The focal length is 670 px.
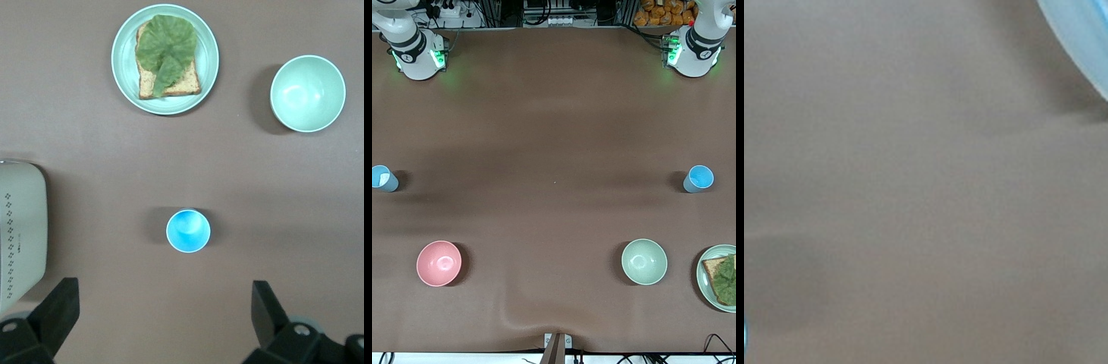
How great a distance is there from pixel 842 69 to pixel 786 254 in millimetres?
136

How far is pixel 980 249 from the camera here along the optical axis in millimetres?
510

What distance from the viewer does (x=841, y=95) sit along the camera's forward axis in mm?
441

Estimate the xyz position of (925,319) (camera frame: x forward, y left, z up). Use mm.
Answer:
(514, 2, -105)

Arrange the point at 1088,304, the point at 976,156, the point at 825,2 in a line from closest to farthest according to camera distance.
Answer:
the point at 825,2, the point at 976,156, the point at 1088,304

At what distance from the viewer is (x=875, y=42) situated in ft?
1.44

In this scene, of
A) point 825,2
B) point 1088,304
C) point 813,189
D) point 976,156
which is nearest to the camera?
point 825,2

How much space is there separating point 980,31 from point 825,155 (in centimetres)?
13.3

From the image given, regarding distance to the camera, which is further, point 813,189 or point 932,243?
point 932,243

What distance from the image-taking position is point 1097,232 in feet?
1.77

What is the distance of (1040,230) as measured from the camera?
1.713ft

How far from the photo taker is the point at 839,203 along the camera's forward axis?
46.3 cm

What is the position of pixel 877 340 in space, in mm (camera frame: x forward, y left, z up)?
(506, 38, -120)

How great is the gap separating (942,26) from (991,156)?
10.1cm

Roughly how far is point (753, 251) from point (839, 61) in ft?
0.47

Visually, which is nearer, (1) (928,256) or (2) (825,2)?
(2) (825,2)

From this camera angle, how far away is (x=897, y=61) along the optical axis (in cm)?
44.7

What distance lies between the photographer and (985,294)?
0.52m

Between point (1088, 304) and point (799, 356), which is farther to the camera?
point (1088, 304)

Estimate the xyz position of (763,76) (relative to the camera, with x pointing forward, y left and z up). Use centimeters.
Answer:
(42.0, 10.5, 6.9)

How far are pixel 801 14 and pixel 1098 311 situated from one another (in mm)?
333

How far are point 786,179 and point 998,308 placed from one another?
0.20m

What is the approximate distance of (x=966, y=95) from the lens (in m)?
0.47
